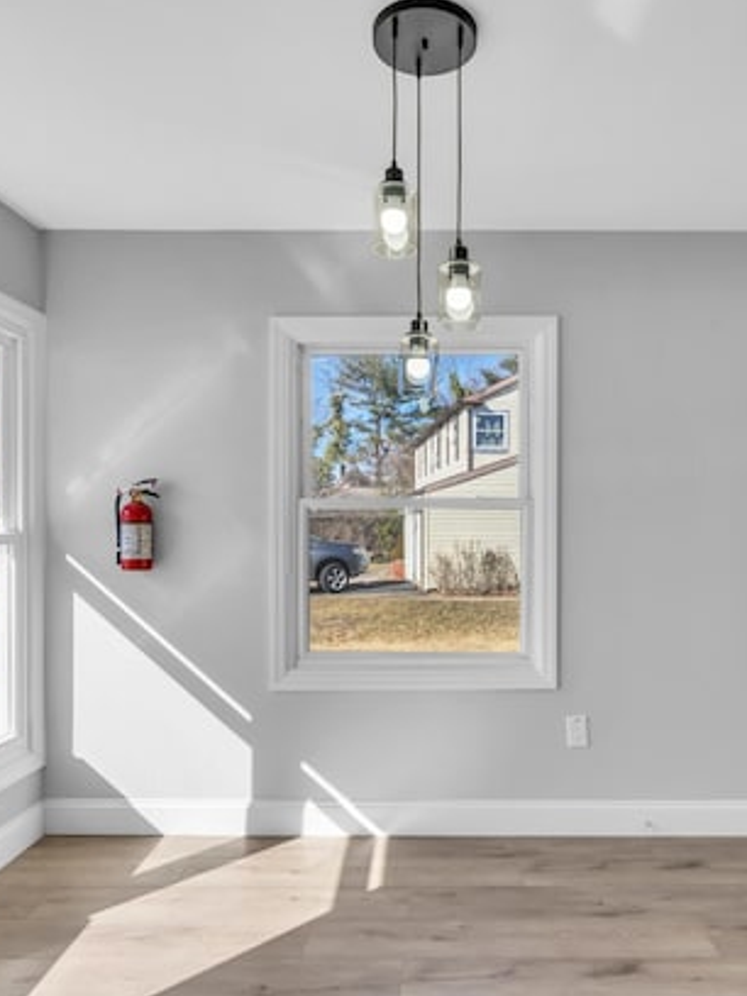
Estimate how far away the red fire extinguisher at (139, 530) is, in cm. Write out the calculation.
Edges: (137, 481), (136, 571)
True span ≈ 35.9 cm
Apparent span = sqrt((137 - 136)^2 + (571 - 481)^2) = 90 px
Focal length ≈ 830 px
Distance from the camera = focal length * true span / apparent span = 830 * 35.9 / 90 = 331.1 cm
